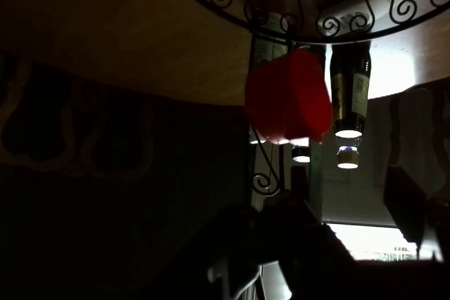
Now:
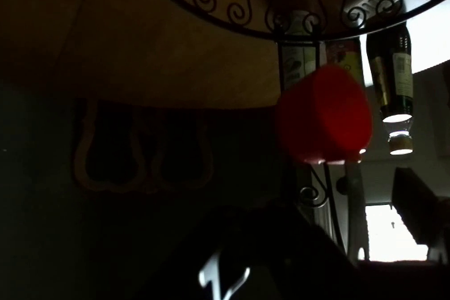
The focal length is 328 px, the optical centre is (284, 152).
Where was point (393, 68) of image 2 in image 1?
[352, 86]
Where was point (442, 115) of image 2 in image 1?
[382, 146]
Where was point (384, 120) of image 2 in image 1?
[337, 134]
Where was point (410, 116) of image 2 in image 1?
[360, 134]
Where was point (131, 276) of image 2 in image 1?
[32, 266]
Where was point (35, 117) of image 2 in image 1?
out of view
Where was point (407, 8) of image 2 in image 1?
[377, 29]
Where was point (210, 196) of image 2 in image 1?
[143, 189]
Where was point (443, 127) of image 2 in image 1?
[382, 158]
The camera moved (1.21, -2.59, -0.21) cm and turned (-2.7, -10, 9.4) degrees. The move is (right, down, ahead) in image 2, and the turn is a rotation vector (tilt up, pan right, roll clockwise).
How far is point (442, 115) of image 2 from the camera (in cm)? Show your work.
Match in image 1: (382, 146)
Lens distortion: small
With the camera's turn undone = (382, 146) rotated by (2.7, 10, -9.4) degrees = (445, 107)
Shift in y = 107 − 115 = -8 px, too small to triangulate
Depth by eye ≈ 116.8 cm
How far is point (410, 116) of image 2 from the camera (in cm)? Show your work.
Match in image 1: (360, 134)
Lens distortion: small
With the camera's turn undone = (360, 134) rotated by (2.7, 10, -9.4) degrees = (418, 99)
Shift in y = 99 − 116 = -17 px
Pixels from centre = 99 − 152 = -53 px
Depth = (focal length × move down − pixels from centre × move ahead) ÷ shift = (328 × (-2.59) − (-53) × (-0.21)) ÷ (-17) = (-849.52 − 11.13) ÷ (-17) = -860.65 ÷ (-17) = 50.6 cm
